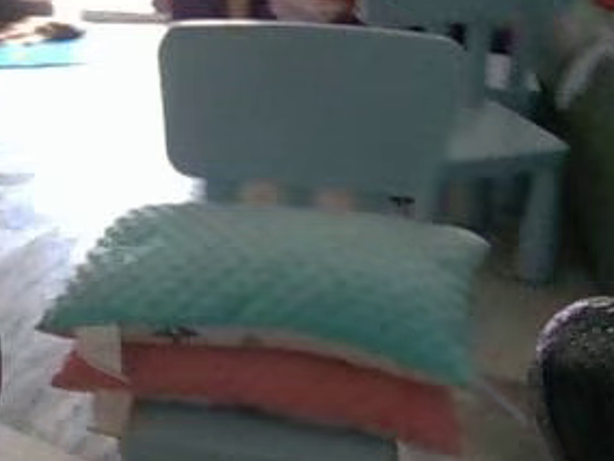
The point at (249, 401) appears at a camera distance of 0.941m.
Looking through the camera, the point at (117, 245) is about 0.977m away.
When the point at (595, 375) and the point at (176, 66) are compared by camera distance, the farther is the point at (176, 66).
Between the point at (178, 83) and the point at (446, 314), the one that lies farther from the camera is the point at (178, 83).
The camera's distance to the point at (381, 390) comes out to 0.904m.
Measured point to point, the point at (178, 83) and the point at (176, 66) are 0.021m apart.
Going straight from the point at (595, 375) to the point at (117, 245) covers 0.918m.
